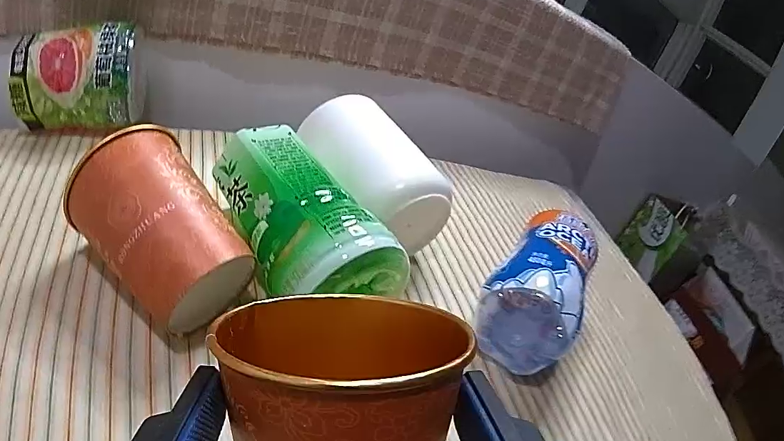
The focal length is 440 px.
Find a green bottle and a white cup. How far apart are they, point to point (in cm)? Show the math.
Green bottle: pixel (313, 240), depth ≈ 19.0 cm
White cup: pixel (364, 149), depth ≈ 25.2 cm
Gap in the image plane ≈ 6.3 cm
Depth gap = 25.2 - 19.0 = 6.2 cm
Straight-line distance = √(gap in the image plane² + depth gap²) = √(6.3² + 6.2²) = 8.8 cm
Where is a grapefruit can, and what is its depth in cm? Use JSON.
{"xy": [78, 78], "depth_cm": 24.3}
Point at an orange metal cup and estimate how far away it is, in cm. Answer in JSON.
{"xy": [340, 392], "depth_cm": 8.5}
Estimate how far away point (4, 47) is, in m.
0.252
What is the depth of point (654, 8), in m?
1.174
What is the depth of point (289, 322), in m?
0.141
